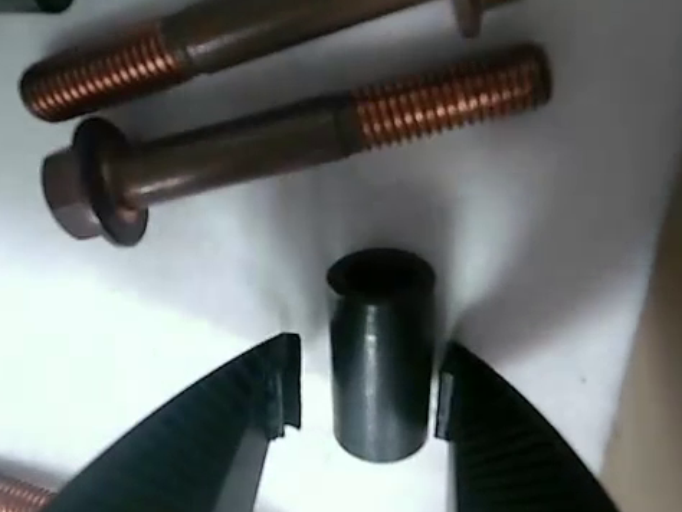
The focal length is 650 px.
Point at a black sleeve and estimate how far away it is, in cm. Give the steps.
Position in the image: (383, 351)
Opposite edges: (331, 355), (433, 355)
Size in pixels = 433 - 331 = 102 px
Physical size: about 1.9 cm
Depth = focal length * physical size / size in pixels = 650 * 1.9 / 102 = 12.1 cm
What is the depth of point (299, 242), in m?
0.12
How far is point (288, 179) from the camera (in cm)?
11.3
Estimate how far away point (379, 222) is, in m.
0.11
